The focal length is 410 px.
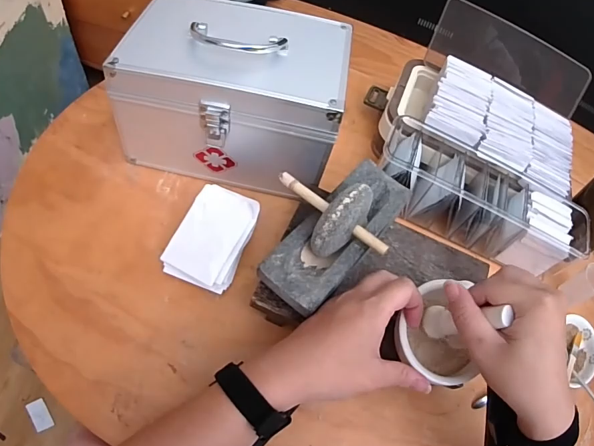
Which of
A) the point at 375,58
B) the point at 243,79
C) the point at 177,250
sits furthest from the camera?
the point at 375,58

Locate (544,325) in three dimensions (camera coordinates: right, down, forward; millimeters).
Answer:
(171, 75, 241)

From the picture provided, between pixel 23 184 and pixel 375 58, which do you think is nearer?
pixel 23 184

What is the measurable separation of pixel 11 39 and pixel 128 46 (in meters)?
0.849

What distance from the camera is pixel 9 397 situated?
0.857 meters

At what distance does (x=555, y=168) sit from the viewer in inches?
17.92

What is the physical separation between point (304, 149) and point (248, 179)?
8.8cm

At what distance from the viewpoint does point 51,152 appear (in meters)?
0.471

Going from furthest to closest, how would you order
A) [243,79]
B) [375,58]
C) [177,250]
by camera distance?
[375,58], [177,250], [243,79]

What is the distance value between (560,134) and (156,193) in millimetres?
540

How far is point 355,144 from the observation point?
21.97 inches

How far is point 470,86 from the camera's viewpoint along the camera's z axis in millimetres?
479

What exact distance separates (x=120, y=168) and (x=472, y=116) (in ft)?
1.435

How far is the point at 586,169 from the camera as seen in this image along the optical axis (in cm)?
99.8

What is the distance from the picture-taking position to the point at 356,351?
295 mm

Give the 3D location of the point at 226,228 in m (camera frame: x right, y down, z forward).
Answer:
(-0.070, 0.005, 0.400)

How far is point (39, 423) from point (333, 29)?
1124mm

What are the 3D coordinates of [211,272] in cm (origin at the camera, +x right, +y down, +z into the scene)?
(-8.2, 4.8, 38.7)

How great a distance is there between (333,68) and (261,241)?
19.7 centimetres

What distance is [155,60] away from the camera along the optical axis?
351 mm

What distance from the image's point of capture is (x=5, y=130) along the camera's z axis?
0.962 meters

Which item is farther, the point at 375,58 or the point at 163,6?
the point at 375,58
